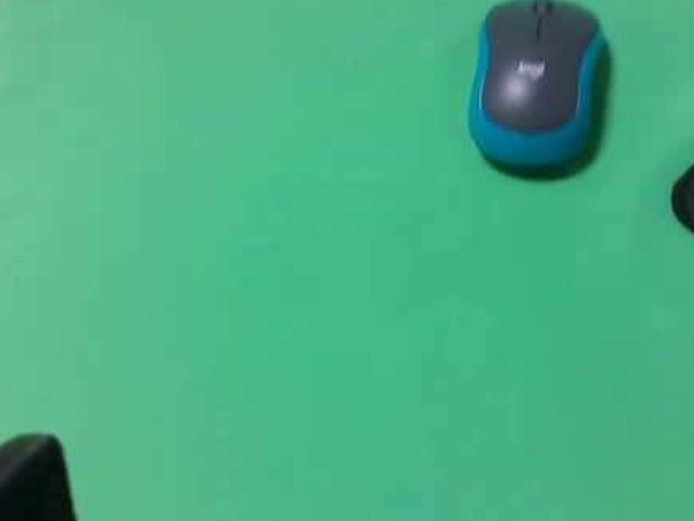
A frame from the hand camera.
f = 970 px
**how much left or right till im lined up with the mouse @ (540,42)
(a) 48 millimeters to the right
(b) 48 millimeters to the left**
(a)

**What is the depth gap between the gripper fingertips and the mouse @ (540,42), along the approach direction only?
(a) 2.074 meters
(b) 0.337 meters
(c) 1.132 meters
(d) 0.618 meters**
(b)

